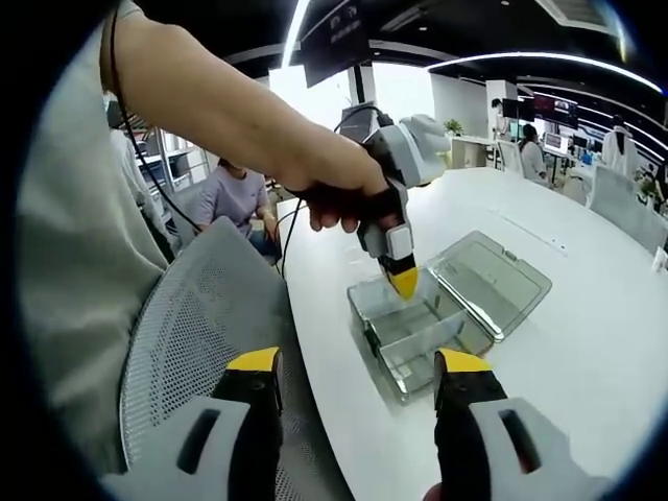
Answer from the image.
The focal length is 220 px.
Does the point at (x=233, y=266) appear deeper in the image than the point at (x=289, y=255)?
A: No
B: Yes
A
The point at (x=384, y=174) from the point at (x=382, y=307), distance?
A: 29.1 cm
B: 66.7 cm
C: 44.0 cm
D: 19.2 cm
D
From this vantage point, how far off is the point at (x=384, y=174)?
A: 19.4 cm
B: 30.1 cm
A
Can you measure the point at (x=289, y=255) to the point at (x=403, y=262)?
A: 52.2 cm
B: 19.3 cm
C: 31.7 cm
C
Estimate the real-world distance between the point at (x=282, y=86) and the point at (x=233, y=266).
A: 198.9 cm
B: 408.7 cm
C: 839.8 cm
B
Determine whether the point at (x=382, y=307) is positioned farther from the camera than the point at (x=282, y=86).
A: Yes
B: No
B
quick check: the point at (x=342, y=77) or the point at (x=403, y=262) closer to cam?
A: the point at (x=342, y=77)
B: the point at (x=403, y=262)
B
